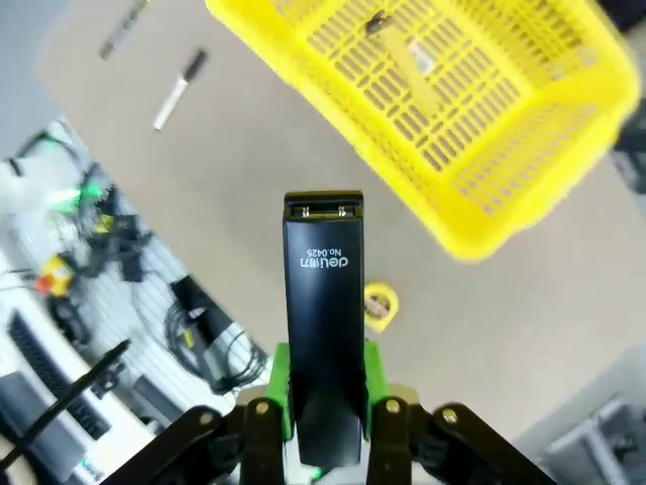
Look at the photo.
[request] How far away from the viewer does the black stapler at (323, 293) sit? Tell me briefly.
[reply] The camera is 4.6 inches from the black stapler at (323, 293).
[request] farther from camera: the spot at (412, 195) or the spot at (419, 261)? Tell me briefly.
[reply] The more distant is the spot at (419, 261).
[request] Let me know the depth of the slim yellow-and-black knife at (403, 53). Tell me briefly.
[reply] I'd say 16.3 inches.
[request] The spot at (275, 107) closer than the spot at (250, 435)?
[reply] no
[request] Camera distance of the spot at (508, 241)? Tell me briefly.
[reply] I'd say 18.3 inches.
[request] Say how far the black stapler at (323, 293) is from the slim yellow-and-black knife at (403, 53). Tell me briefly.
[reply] Around 16.2 inches, point to point.
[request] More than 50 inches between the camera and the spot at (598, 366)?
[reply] no
